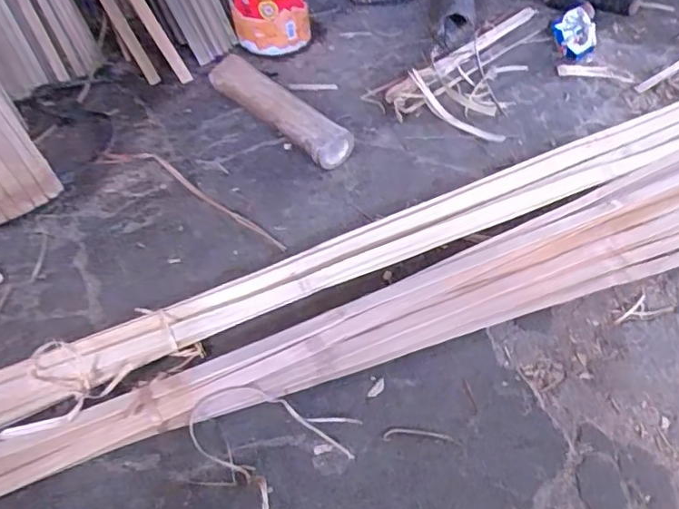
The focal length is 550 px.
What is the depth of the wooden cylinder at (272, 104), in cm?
95.7
